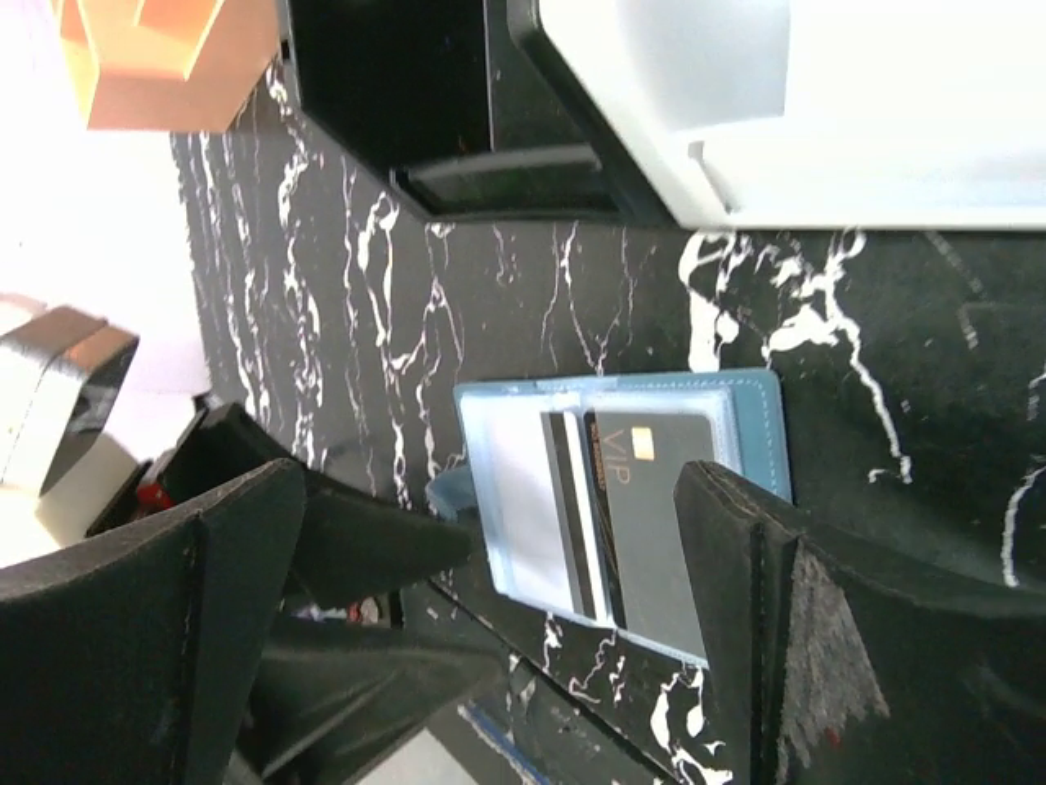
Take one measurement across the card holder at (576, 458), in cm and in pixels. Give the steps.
Physical size ≈ 9.8 cm
Edge pixels: (619, 377), (632, 637)
Apparent size = √((632 - 619)² + (637 - 377)²) = 260 px
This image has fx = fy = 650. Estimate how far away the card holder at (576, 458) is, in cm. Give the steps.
Depth = focal length · physical size / apparent size = 650 · 9.8 / 260 = 24.5 cm
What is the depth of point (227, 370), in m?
0.60
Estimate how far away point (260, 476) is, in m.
0.13
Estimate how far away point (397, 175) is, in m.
0.23
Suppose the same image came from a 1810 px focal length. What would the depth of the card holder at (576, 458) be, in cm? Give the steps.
Depth = focal length · physical size / apparent size = 1810 · 9.8 / 260 = 68.2 cm
